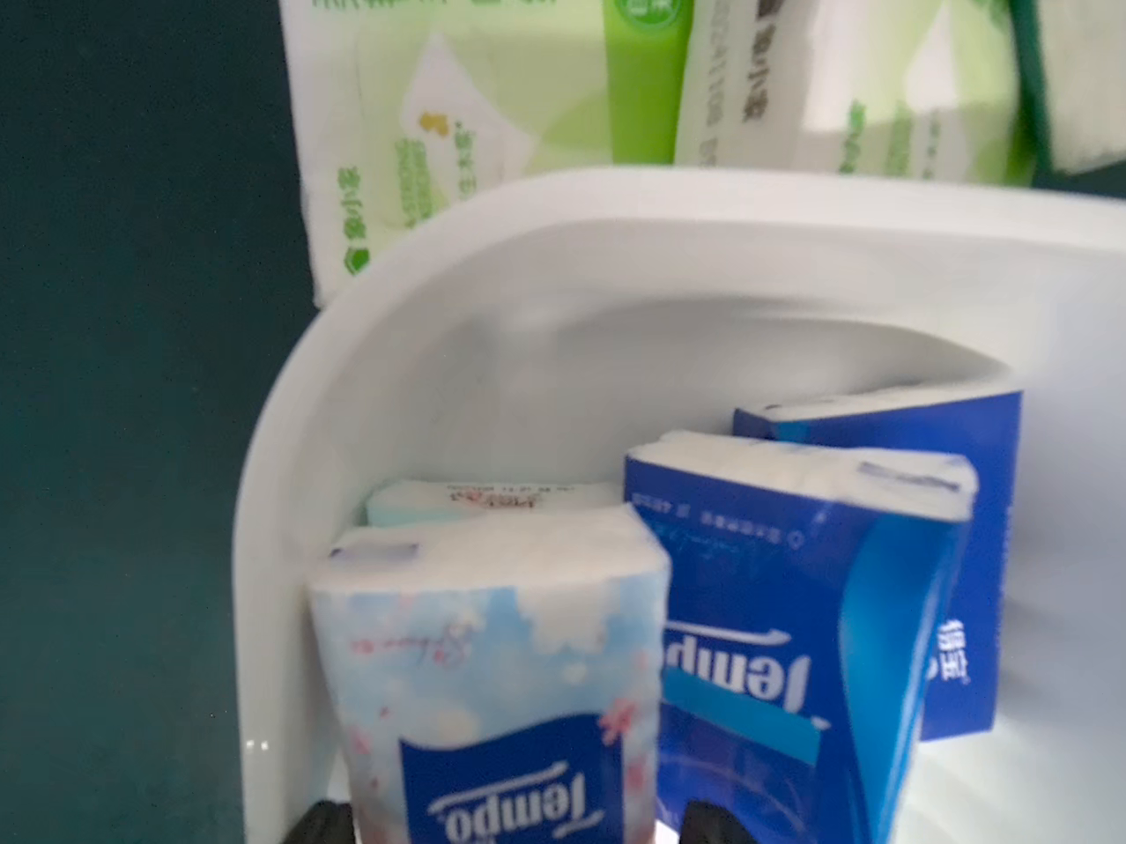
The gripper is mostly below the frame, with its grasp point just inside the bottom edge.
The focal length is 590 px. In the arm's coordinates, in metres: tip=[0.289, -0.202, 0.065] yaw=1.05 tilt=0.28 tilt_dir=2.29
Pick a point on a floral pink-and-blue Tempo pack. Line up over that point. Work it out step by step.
Floral pink-and-blue Tempo pack: pixel (487, 707)
Where the gripper would land: (522, 843)
Error right in the image ~ -0.005 m
Error up in the image ~ 0.025 m
Image right, in the arm's axes = (cos(yaw), sin(yaw)) = (cos(1.05), sin(1.05)) = (0.498, 0.867)
Image up, in the arm's axes = (-sin(yaw), cos(yaw)) = (-0.867, 0.498)
Move = error right * image right + error up * image up = -0.005 * (0.498, 0.867) + 0.025 * (-0.867, 0.498) = (-0.024, 0.008) m
Target = tip + move = (0.289, -0.202) + (-0.024, 0.008) = (0.265, -0.194) m
Distance to move = sqrt((-0.024)**2 + 0.008**2) = 0.025 m
Already lined up (within 0.02 m)? 0.025 >= 0.02, so no
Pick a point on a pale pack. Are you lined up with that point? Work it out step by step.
Pale pack: pixel (487, 496)
Where the gripper would land: (522, 843)
Error right in the image ~ -0.004 m
Error up in the image ~ 0.049 m
Image right, in the arm's axes = (cos(yaw), sin(yaw)) = (cos(1.05), sin(1.05)) = (0.498, 0.867)
Image up, in the arm's axes = (-sin(yaw), cos(yaw)) = (-0.867, 0.498)
Move = error right * image right + error up * image up = -0.004 * (0.498, 0.867) + 0.049 * (-0.867, 0.498) = (-0.044, 0.021) m
Target = tip + move = (0.289, -0.202) + (-0.044, 0.021) = (0.245, -0.181) m
Distance to move = sqrt((-0.044)**2 + 0.021**2) = 0.049 m
Lined up (within 0.02 m)? 0.049 >= 0.02, so no
